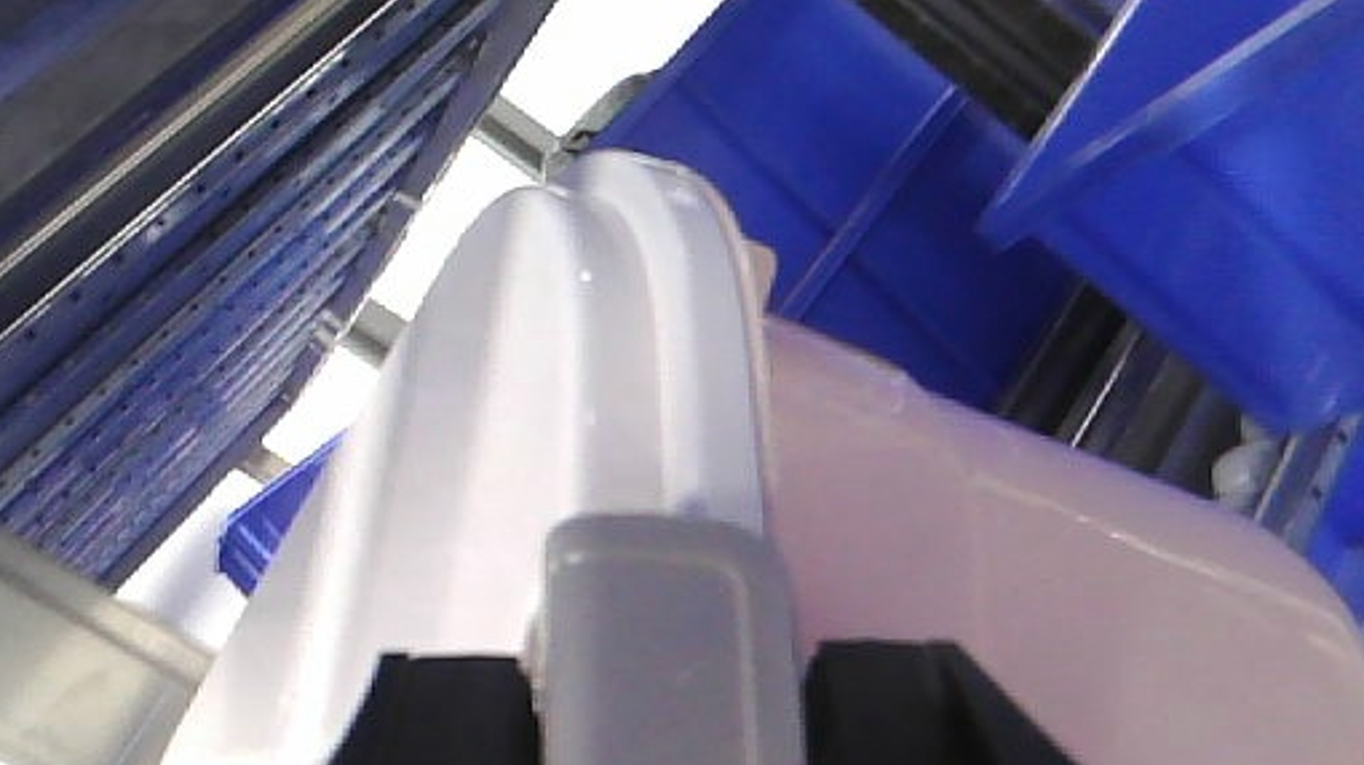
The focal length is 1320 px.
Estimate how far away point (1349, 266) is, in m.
0.474
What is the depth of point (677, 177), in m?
0.148
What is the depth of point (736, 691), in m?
0.094
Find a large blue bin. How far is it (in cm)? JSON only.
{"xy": [849, 156], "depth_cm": 93.7}
